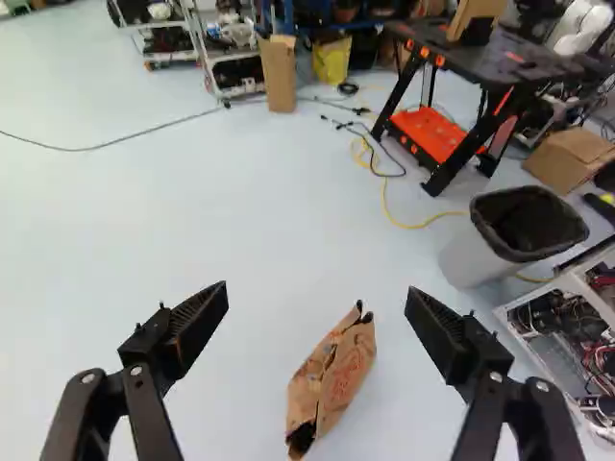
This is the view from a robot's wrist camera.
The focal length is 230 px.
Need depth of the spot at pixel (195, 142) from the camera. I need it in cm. It's about 159.3 cm away.
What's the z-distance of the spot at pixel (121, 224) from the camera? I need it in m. Looks like 1.189 m.
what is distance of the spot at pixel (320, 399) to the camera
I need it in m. 0.525 m.
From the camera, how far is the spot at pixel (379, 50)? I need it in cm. Somewhere near 230.2 cm.
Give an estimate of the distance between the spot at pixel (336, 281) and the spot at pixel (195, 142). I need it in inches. roughly 54.8 in
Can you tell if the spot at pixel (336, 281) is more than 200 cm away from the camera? nope
